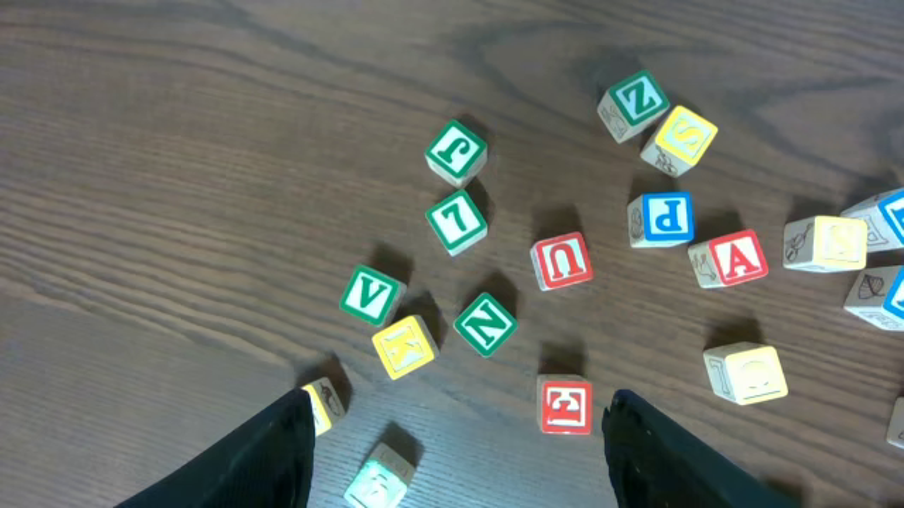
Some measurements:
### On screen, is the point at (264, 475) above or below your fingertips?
below

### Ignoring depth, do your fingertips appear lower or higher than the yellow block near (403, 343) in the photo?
lower

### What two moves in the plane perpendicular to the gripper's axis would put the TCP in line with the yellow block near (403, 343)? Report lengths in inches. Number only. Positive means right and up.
(-1.2, -4.0)

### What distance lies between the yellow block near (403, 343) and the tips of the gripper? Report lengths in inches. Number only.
7.5

